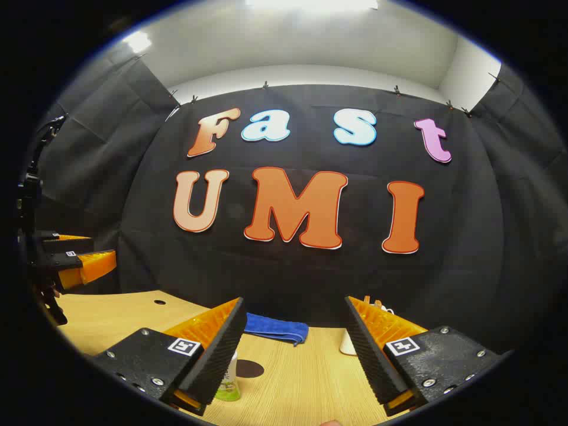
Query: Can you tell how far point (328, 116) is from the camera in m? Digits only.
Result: 0.793
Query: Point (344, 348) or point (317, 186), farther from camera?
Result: point (317, 186)
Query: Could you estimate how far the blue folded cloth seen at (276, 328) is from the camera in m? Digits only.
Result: 0.546
